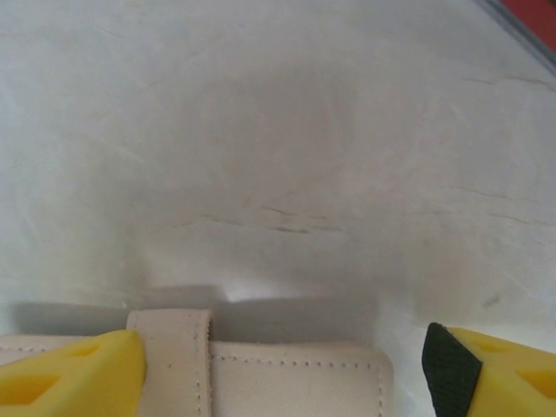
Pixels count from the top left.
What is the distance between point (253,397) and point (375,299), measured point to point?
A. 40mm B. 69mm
A.
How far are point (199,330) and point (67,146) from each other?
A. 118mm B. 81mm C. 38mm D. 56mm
D.
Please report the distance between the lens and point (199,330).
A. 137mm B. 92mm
B.
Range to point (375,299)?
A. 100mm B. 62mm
A.
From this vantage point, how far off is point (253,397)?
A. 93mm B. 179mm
A.
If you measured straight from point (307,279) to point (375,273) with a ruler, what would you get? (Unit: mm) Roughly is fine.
18mm
